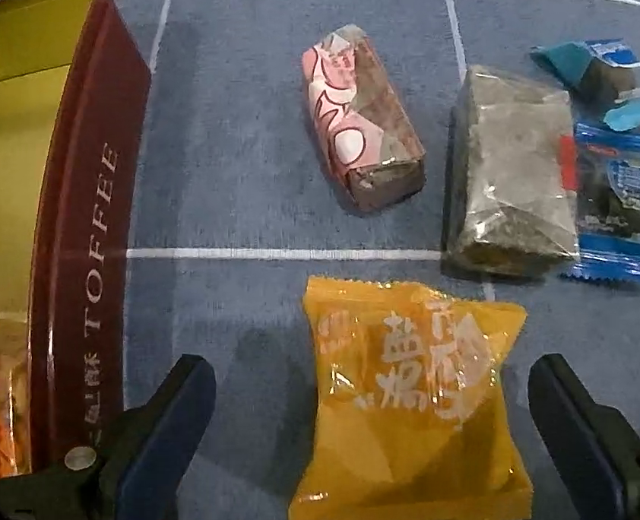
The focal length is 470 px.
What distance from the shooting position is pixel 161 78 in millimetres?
169

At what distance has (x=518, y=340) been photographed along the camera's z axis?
13.8 cm

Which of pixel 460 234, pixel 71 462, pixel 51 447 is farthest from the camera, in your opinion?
pixel 460 234

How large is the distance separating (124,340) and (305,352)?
61 millimetres

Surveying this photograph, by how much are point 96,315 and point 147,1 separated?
143 millimetres

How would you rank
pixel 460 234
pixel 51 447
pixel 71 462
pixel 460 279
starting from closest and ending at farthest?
pixel 71 462 → pixel 51 447 → pixel 460 234 → pixel 460 279

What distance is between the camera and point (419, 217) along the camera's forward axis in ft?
0.490

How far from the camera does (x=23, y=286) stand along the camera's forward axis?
0.151m

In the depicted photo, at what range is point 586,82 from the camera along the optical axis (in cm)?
14.5

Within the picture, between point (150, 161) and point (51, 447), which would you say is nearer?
point (51, 447)

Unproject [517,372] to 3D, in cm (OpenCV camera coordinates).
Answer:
(6.1, 3.6, 13.5)

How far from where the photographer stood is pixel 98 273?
0.431 feet

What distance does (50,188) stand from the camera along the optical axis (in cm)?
10.8

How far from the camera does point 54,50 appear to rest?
0.161 meters

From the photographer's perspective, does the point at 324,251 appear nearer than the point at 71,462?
No

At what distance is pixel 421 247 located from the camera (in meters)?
0.147

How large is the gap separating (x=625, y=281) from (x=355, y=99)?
0.112 m

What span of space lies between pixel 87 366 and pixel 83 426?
0.018 meters

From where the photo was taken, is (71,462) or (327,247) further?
(327,247)

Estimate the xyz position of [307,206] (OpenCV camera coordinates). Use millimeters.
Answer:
(-4, -17, 153)

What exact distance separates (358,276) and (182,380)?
0.219ft

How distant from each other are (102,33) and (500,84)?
128mm

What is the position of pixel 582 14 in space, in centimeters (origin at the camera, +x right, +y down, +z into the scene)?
(11.7, -11.2, 16.7)
